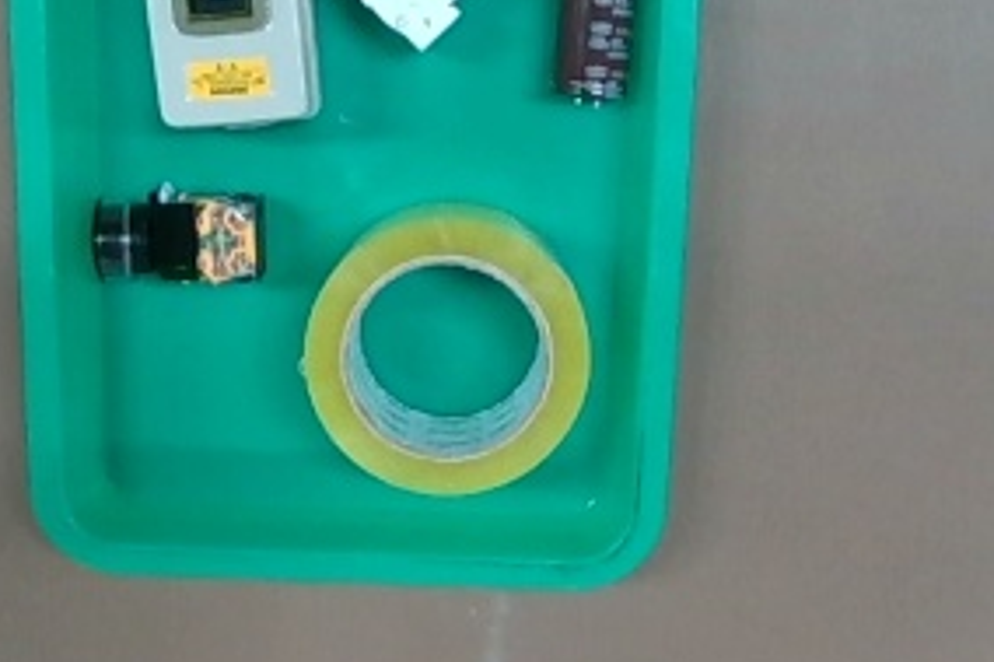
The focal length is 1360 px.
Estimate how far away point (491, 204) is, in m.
0.560
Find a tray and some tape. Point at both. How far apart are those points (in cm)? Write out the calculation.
Tray: pixel (180, 457), depth ≈ 59.0 cm
Tape: pixel (414, 450), depth ≈ 53.8 cm
Offset in the image plane ≈ 10.2 cm
Depth offset = 59.0 − 53.8 = 5.2 cm
Straight-line distance = √(offset in the image plane² + depth offset²) = √(10.2² + 5.2²) = 11.4 cm
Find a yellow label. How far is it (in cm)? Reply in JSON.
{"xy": [243, 75], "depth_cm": 50.1}
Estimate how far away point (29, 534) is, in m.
0.600
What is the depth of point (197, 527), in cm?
58.0
